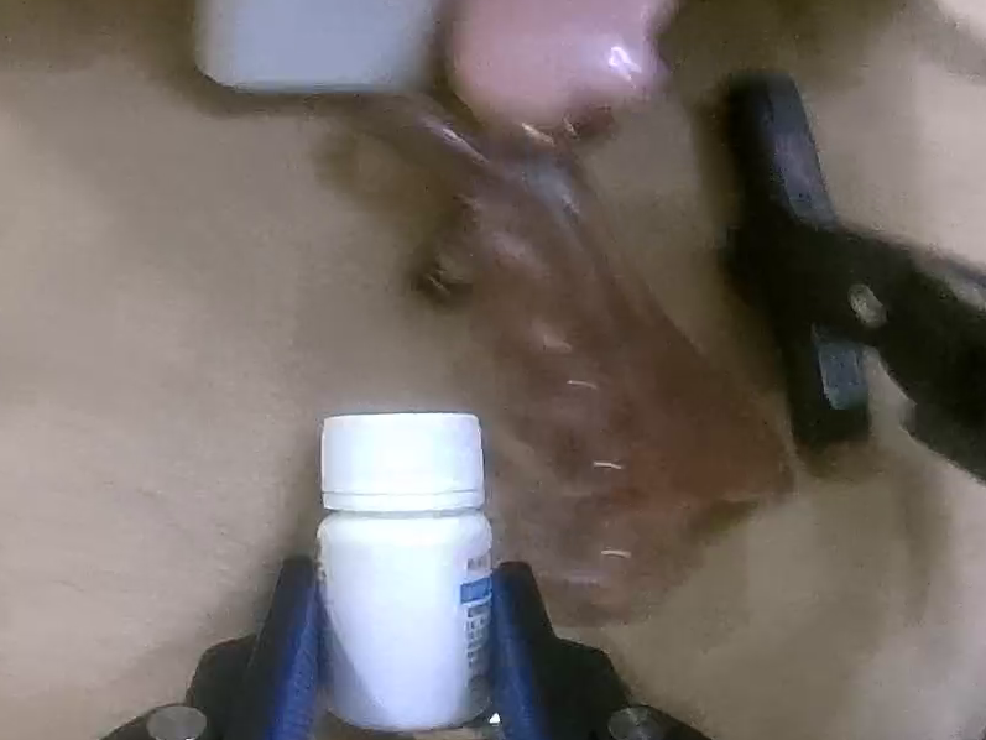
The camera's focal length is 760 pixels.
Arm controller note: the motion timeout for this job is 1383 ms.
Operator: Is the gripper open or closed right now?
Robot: Closed around an object
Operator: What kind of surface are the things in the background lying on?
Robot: They are on a plain, light tan surface.
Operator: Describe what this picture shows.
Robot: A gripper with blue-lined fingers holds a small white bottle with a white cap above a tan surface, with a crumpled reddish see-through wrapper, a pink shiny object, a pale rounded object and a black tool-like object blurred behind it.
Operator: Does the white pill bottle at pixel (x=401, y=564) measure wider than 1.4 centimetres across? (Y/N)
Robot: Y
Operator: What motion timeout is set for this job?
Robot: 1383 ms
